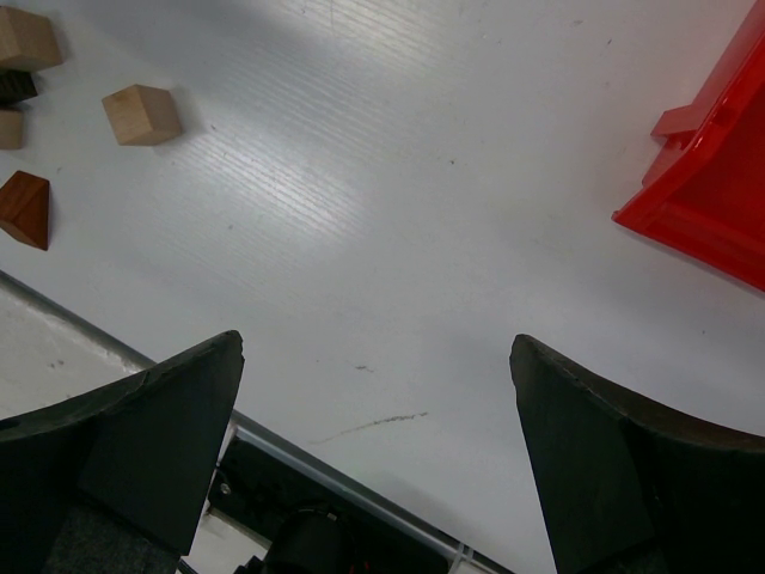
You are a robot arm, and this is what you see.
**Question:** Which way does the reddish-brown block seen at (25,194) slide in the picture if it's pulled away from the tan cube seen at (141,113), left or right?
**Answer:** left

**Question:** Which of the reddish-brown block seen at (25,194) or the tan cube seen at (141,113) could be slid left, as the camera sees it, without getting any closer to the other?
**Answer:** the reddish-brown block

**Question:** With the gripper at the image centre, which of its sides is more likely to bump the red bin seen at (689,214), left or right?
**Answer:** right

